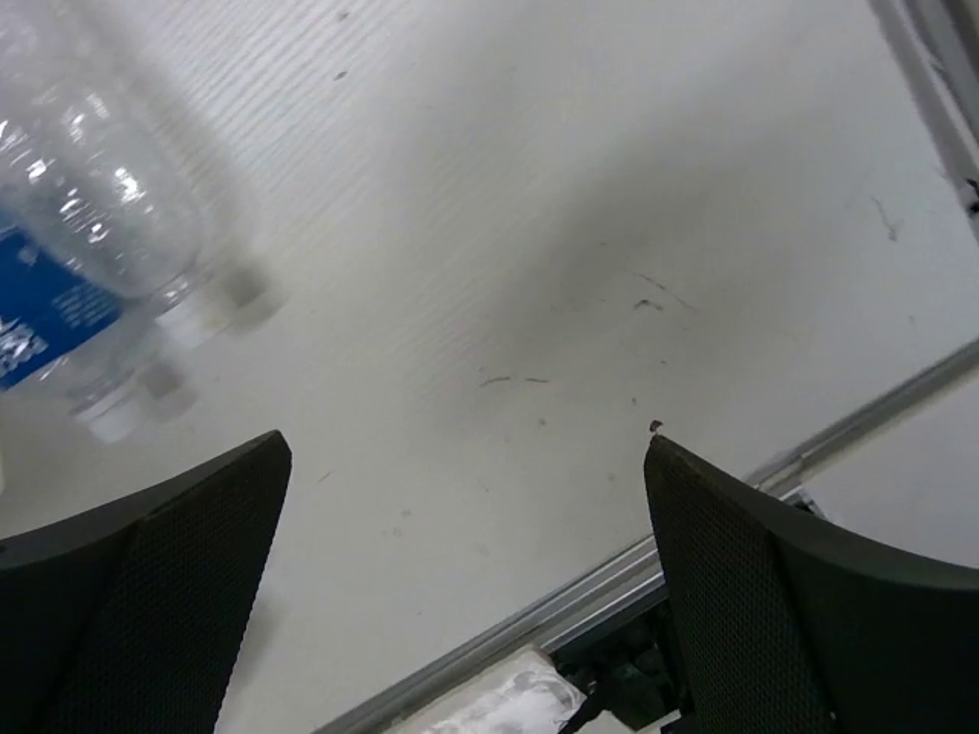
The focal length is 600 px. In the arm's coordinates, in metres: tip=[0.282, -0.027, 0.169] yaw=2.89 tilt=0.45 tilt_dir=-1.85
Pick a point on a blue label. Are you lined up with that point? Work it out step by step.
Blue label: at (31, 321)
Spot straight below the gripper: (474, 272)
Error right in the picture ≈ -0.178 m
Error up in the picture ≈ -0.005 m
Picture right, in the arm's axes = (cos(yaw), sin(yaw)) = (cos(2.89), sin(2.89)) = (-0.969, 0.249)
Picture up, in the arm's axes = (-sin(yaw), cos(yaw)) = (-0.249, -0.969)
Move = error right * picture right + error up * picture up = -0.178 * (-0.969, 0.249) + (-0.005) * (-0.249, -0.969) = (0.174, -0.039) m
Goal = tip + move = (0.282, -0.027) + (0.174, -0.039) = (0.456, -0.066) m
Distance to move = sqrt(0.174^2 + (-0.039)^2) = 0.178 m
Lined up (within 0.02 m)? 0.178 >= 0.02, so no
